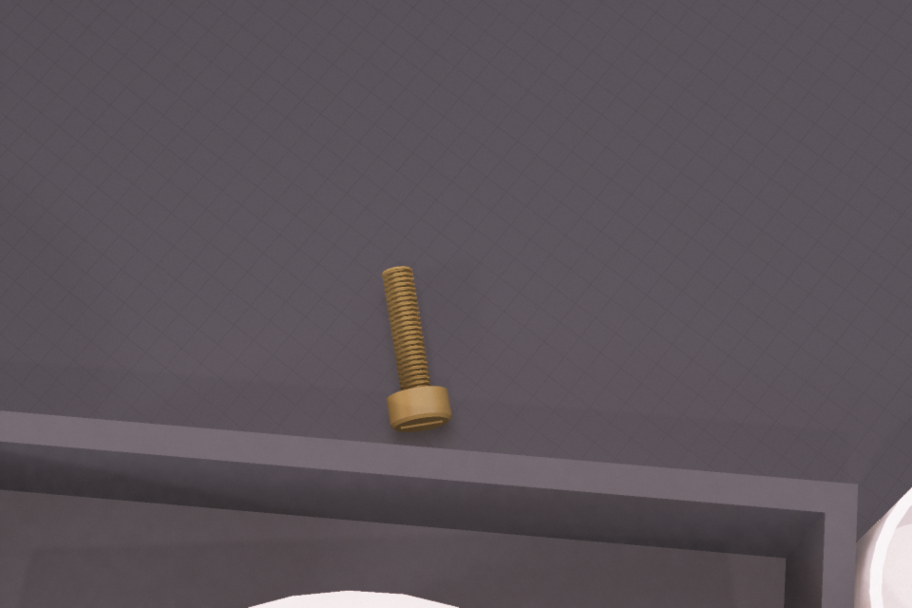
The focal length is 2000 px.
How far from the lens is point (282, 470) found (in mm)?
547

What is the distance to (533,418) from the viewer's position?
24.45 inches

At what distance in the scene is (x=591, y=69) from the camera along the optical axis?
0.66m

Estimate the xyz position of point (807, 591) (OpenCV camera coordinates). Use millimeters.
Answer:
(98, 80, 555)

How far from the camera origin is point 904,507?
0.53 meters

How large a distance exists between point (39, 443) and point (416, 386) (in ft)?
0.40

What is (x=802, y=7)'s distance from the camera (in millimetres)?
661

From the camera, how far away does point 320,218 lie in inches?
25.24

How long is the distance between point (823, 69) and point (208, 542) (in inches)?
9.85

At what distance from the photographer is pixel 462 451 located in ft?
1.78

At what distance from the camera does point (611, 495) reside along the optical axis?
0.54m

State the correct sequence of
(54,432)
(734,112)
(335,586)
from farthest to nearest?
1. (734,112)
2. (335,586)
3. (54,432)

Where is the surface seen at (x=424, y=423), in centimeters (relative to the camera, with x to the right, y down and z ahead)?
(-1.0, 3.6, 61.0)

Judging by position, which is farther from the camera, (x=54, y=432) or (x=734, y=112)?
(x=734, y=112)

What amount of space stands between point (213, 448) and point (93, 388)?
96mm

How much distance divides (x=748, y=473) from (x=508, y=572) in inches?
3.15

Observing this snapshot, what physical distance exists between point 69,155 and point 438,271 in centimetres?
12.6

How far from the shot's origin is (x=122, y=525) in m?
0.61

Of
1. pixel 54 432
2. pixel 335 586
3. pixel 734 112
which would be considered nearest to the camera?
pixel 54 432

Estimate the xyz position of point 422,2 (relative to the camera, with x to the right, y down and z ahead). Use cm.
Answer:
(-1.1, -10.0, 66.3)

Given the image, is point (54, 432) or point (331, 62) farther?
point (331, 62)

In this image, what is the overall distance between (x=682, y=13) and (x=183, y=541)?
0.24 metres
